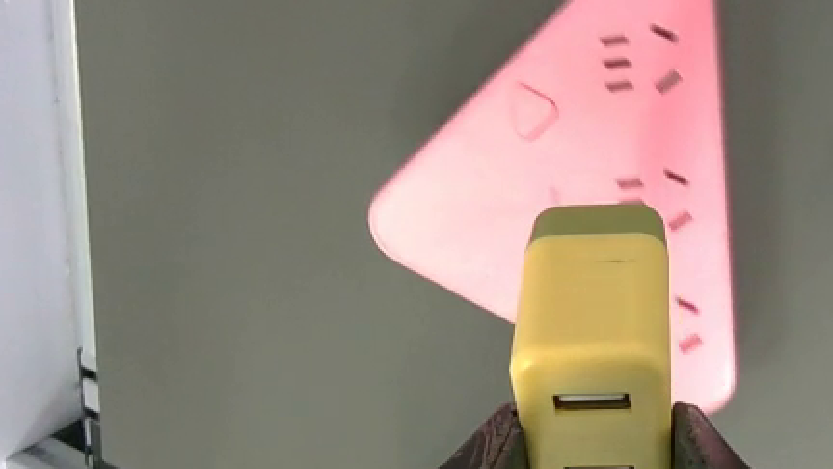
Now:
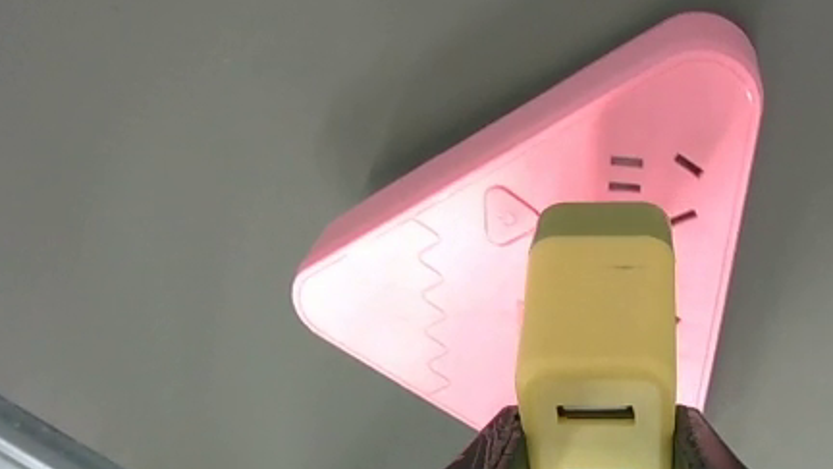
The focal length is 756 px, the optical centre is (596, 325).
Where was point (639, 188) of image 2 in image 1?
[628, 62]
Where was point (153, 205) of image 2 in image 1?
[270, 245]
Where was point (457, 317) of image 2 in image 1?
[504, 217]
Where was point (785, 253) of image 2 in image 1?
[781, 135]
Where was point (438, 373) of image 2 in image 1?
[495, 280]
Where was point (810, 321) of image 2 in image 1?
[820, 196]
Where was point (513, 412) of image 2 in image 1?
on the gripper
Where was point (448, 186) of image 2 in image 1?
[482, 97]
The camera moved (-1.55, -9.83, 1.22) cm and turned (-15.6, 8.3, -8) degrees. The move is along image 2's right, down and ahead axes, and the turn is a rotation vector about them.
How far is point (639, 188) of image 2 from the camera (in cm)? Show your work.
Same point in image 1: (628, 62)
Lens distortion: small
With the camera's turn undone = (628, 62) rotated by (15.6, -8.3, 8) degrees = (572, -200)
Parallax in y = -200 − 188 = -388 px
Pixels from centre = -200 − 325 = -525 px
Depth = (focal length × move down − pixels from centre × move ahead) ÷ parallax = (756 × (-9.83) − (-525) × 1.22) ÷ (-388) = (-7431.48 − (-640.5)) ÷ (-388) = -6790.98 ÷ (-388) = 17.5 cm
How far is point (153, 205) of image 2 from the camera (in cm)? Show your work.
Same point in image 1: (270, 245)
Lens distortion: small
With the camera's turn undone = (270, 245) rotated by (15.6, -8.3, 8) degrees = (129, -53)
Parallax in y = -53 − 205 = -258 px
Pixels from centre = -53 − 325 = -378 px
Depth = (focal length × move down − pixels from centre × move ahead) ÷ parallax = (756 × (-9.83) − (-378) × 1.22) ÷ (-258) = (-7431.48 − (-461.16)) ÷ (-258) = -6970.32 ÷ (-258) = 27.0 cm
